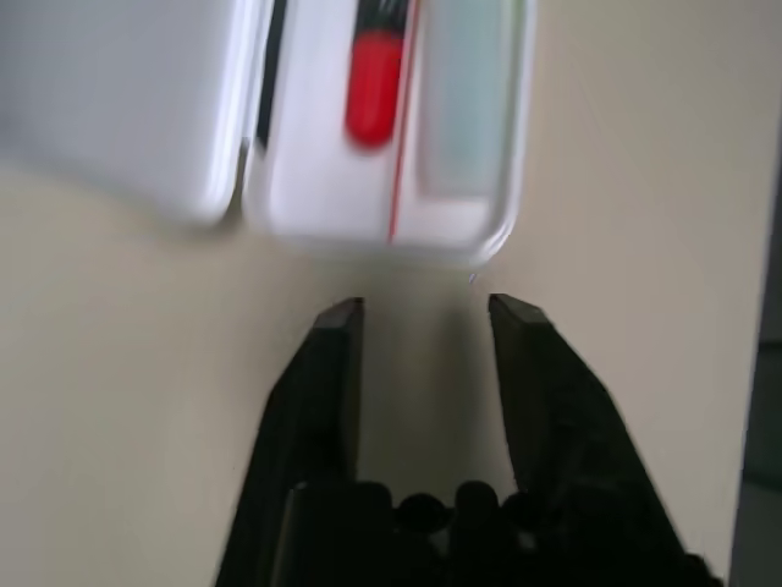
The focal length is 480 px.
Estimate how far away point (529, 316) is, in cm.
10.7
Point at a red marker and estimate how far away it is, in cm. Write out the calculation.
Pixel: (379, 43)
Edges: (351, 69), (399, 75)
Span in the image = sqrt((399 - 351)**2 + (75 - 69)**2) = 48 px
True span ~ 1.6 cm
Distance = focal length * true span / span in the image = 480 * 1.6 / 48 = 16.0 cm
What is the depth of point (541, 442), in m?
0.082
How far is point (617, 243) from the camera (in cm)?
14.8
